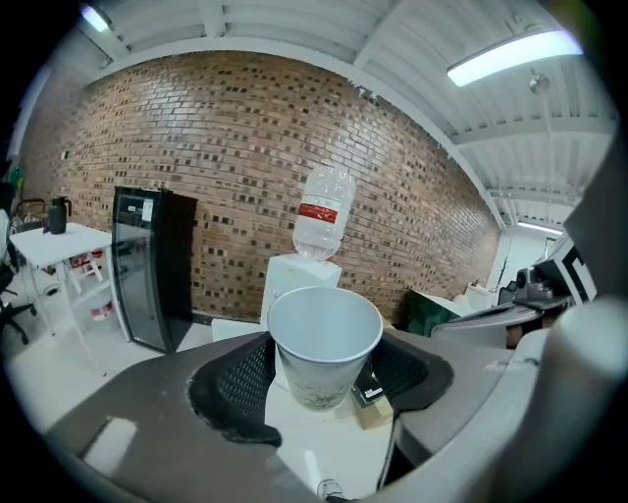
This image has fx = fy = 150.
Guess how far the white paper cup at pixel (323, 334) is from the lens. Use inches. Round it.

The depth is 4 inches.

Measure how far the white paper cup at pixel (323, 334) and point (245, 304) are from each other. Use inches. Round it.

Straight line: 48 inches.

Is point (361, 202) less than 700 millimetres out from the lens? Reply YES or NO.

NO

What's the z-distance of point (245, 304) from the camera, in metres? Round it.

Close to 1.10 metres.

